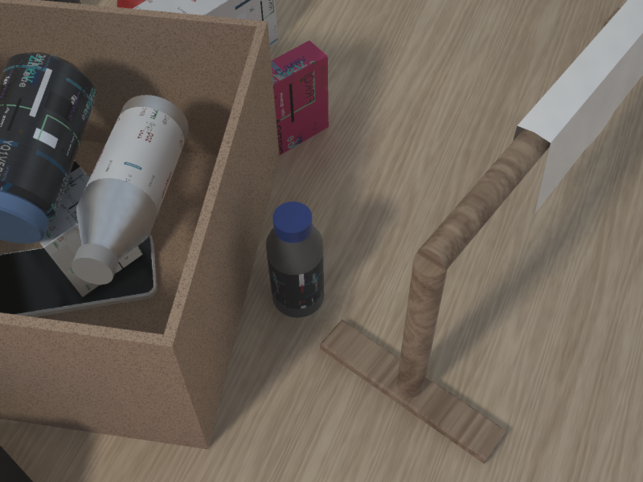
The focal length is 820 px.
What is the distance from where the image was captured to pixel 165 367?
52.4 cm

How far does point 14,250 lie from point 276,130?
26.2cm

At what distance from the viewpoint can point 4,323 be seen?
50.9 centimetres

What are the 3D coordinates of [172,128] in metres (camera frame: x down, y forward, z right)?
(-0.090, 0.656, -0.119)

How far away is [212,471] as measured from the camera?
62.7 centimetres

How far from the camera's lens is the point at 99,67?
0.731 m

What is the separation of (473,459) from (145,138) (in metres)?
0.352

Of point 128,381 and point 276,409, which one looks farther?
point 276,409

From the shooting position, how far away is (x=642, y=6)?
62.3 cm

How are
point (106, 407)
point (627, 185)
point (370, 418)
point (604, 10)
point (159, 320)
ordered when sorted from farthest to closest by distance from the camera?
point (604, 10) > point (627, 185) > point (159, 320) > point (370, 418) > point (106, 407)

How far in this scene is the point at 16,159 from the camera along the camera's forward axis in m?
0.598

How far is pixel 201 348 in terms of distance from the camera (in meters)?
0.573

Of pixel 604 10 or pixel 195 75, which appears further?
pixel 604 10

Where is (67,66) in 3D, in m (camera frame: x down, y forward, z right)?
(-0.136, 0.638, -0.198)

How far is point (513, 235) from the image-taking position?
2.456ft

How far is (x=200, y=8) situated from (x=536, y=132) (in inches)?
15.35

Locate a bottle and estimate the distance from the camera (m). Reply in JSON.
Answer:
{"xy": [128, 185], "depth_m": 0.601}

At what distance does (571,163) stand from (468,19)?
348 millimetres
